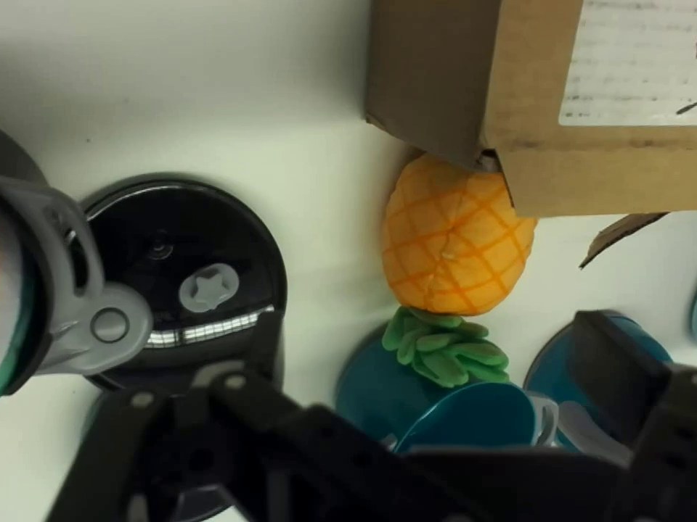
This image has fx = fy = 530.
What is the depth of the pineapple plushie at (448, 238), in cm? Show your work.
Real span ~ 7.5 cm
Endpoints: (385, 221), (526, 259)
Span in pixels = sqrt((526 - 385)**2 + (259 - 221)**2) = 146 px
Depth = focal length * real span / span in pixels = 530 * 7.5 / 146 = 27.2 cm
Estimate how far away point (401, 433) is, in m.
0.298
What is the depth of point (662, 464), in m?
0.084
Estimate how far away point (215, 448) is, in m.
0.115
